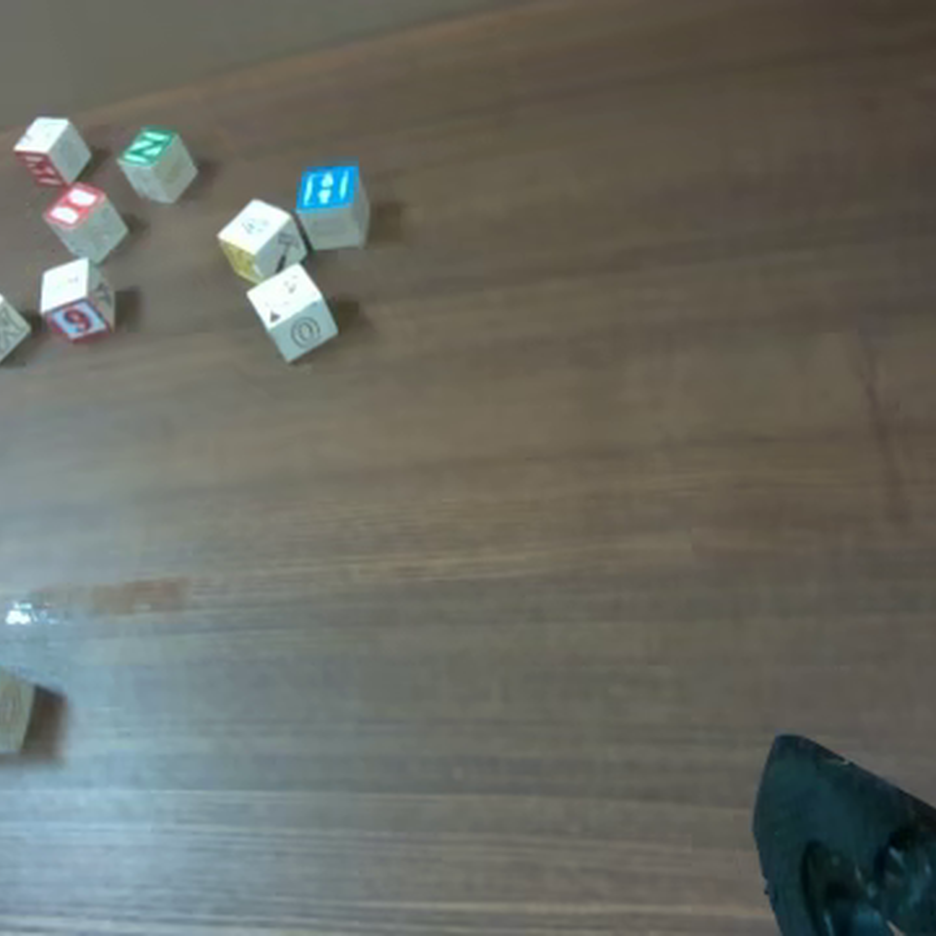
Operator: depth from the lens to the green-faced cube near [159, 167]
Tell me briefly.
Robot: The depth is 0.502 metres.
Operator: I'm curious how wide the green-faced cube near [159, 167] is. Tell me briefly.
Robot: 0.038 metres, roughly.
